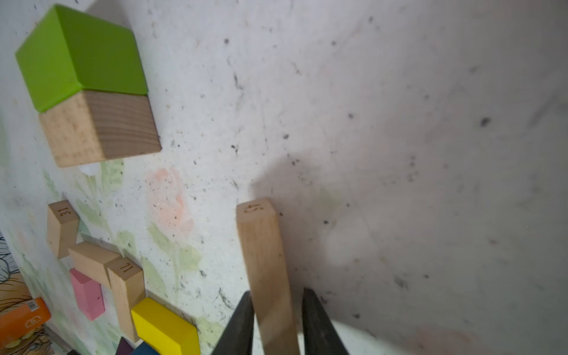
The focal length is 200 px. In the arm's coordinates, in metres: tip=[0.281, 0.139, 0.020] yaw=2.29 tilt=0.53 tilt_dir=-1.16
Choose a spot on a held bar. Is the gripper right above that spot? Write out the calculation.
Held bar: at (261, 246)
Where the gripper would land: (276, 301)
Error right in the picture: about 0.001 m
Error up in the picture: about 0.034 m
Picture right, in the arm's axes = (cos(yaw), sin(yaw)) = (cos(2.29), sin(2.29)) = (-0.659, 0.752)
Picture up, in the arm's axes = (-sin(yaw), cos(yaw)) = (-0.752, -0.659)
Move = error right * picture right + error up * picture up = 0.001 * (-0.659, 0.752) + 0.034 * (-0.752, -0.659) = (-0.026, -0.022) m
Goal = tip + move = (0.281, 0.139) + (-0.026, -0.022) = (0.255, 0.117) m
Distance to move = sqrt((-0.026)^2 + (-0.022)^2) = 0.034 m
Lined up (within 0.02 m)? 0.034 >= 0.02, so no
